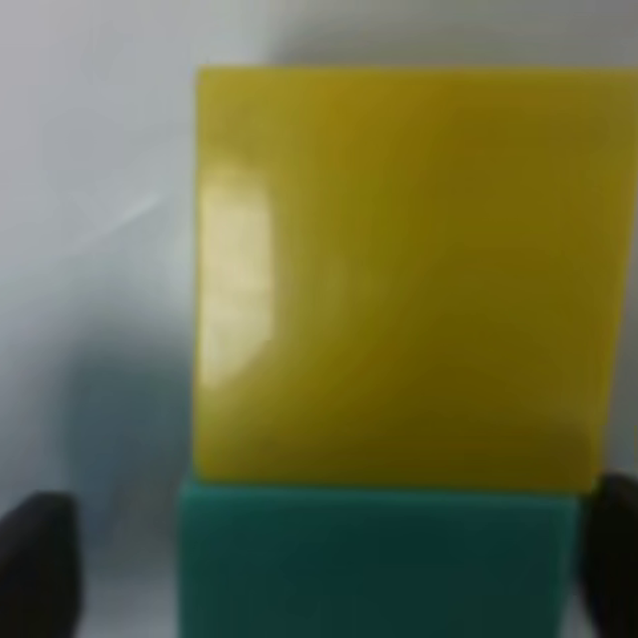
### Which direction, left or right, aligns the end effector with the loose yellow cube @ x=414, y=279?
right

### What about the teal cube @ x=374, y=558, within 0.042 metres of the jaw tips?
Yes.

